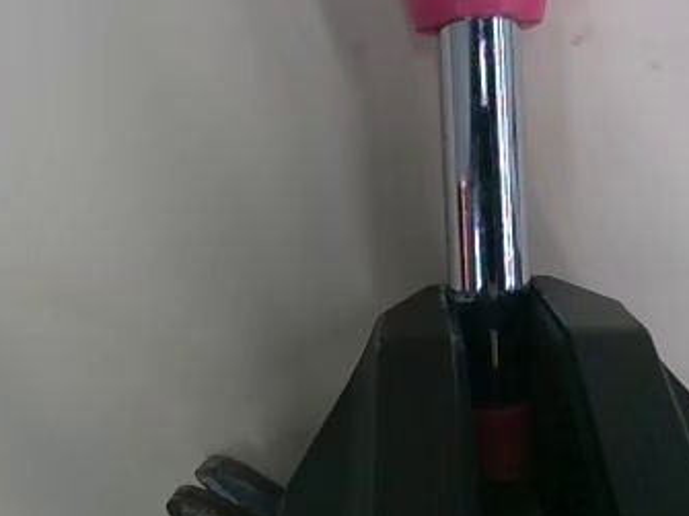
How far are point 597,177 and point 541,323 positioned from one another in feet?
0.086

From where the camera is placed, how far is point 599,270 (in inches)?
3.87

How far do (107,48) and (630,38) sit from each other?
2.56 inches

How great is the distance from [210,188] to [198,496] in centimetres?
3.8

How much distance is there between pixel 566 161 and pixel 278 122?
0.118ft

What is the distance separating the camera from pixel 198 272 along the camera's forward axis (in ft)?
0.339

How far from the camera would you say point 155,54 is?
0.102 m

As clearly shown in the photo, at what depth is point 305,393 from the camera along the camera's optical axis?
0.335 feet

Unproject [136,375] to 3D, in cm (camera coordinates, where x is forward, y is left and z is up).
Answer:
(10.5, 2.6, -1.5)

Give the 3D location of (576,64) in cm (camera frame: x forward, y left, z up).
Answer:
(9.7, -2.9, 2.4)

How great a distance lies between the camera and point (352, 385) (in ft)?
0.247

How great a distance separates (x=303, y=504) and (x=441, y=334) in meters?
0.021

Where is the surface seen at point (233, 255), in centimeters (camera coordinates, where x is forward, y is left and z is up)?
(10.3, 1.4, 0.0)

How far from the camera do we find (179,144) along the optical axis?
4.04 inches

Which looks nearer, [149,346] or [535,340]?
[535,340]

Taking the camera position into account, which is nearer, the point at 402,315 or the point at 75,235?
the point at 402,315

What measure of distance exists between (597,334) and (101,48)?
0.070 m

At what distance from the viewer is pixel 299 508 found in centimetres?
6.5

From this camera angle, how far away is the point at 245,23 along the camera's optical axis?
10.1 cm

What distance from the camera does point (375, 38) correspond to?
0.323 feet
